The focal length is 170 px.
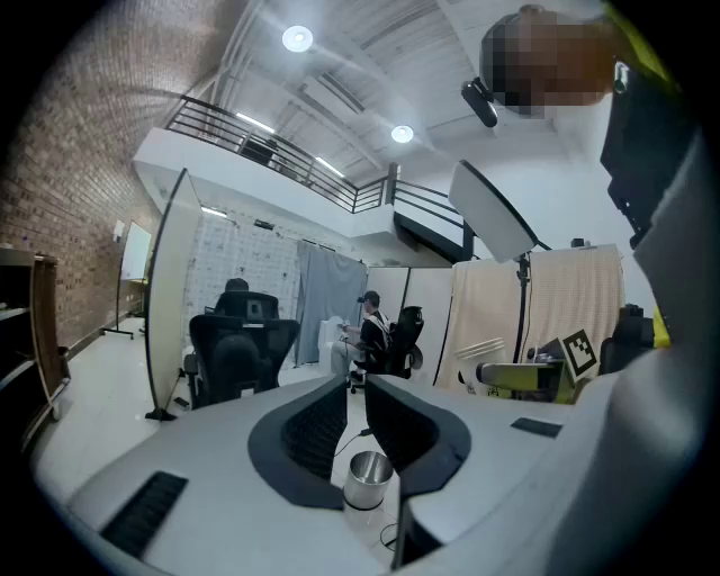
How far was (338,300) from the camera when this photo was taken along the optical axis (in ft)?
8.95

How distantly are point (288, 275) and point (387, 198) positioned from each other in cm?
255.3

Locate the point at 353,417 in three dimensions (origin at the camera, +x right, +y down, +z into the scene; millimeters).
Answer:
(-67, 1221, 1387)

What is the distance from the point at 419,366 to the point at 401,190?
3.22 meters

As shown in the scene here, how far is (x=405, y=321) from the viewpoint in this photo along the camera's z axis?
162.2 centimetres

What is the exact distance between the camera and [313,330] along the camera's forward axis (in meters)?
2.41

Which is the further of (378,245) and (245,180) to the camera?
(378,245)

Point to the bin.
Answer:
(367, 477)

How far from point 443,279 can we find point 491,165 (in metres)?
3.55

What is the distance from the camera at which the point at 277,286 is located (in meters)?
2.04

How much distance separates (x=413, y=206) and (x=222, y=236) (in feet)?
10.17

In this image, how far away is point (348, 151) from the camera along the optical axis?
466.5cm

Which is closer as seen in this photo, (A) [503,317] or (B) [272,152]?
(A) [503,317]

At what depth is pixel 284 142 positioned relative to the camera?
8.272 feet

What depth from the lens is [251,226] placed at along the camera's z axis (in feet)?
5.74

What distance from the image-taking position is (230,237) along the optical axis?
62.74 inches

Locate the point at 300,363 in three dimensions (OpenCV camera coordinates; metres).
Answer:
(-0.867, 1.084, 2.274)

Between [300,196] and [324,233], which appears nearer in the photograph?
[300,196]

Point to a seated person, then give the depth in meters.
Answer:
[369,332], 1.768 meters
